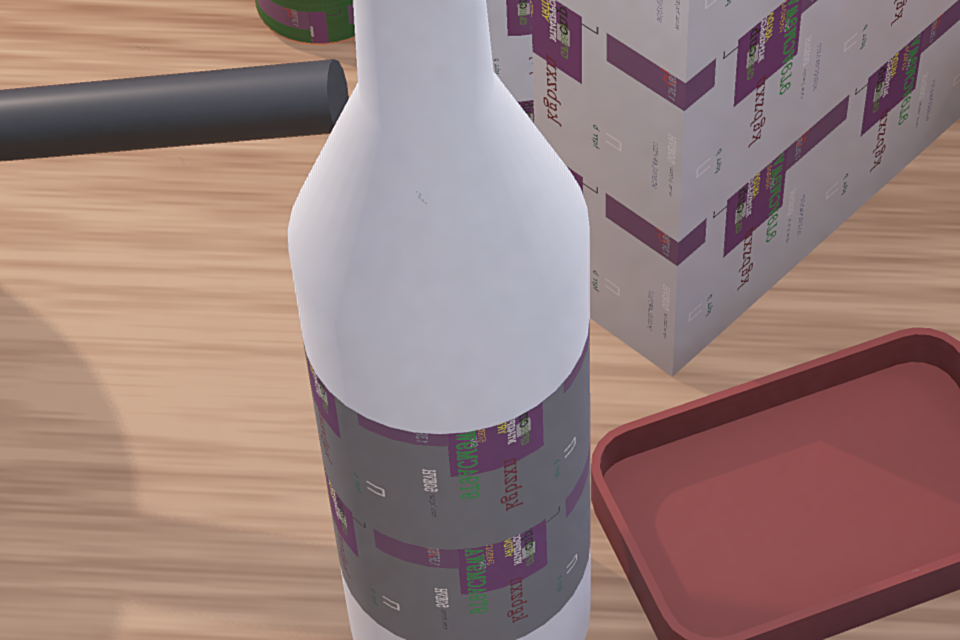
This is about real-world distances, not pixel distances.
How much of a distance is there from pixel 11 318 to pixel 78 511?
8.7cm

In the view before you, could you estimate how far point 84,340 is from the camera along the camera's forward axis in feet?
2.627

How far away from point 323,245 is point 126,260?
27.5 centimetres

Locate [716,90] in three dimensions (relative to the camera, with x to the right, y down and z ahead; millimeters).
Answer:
(70, -68, 685)

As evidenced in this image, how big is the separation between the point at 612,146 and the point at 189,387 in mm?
174

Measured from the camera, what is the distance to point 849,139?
78.1 cm

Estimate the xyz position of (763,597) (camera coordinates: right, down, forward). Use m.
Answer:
(0.089, 0.087, 0.724)

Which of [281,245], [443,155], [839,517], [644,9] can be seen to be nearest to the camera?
[443,155]

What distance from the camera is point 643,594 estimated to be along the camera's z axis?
719 millimetres

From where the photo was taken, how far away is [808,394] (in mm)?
770

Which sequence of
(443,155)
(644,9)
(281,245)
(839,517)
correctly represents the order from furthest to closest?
(281,245), (839,517), (644,9), (443,155)

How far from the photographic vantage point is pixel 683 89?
2.199 feet

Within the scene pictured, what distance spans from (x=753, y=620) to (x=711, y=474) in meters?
0.056

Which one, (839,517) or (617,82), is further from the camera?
(839,517)

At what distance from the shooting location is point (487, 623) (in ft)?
2.176

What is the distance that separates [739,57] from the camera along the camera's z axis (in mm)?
684

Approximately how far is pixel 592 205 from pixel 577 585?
0.132 metres

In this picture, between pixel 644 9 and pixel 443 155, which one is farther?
pixel 644 9

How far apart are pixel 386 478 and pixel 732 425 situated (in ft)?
0.618

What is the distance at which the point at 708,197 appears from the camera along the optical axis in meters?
0.722

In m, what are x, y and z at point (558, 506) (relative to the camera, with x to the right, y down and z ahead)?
(0.022, 0.051, 0.637)

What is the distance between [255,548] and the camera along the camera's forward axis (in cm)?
74.6
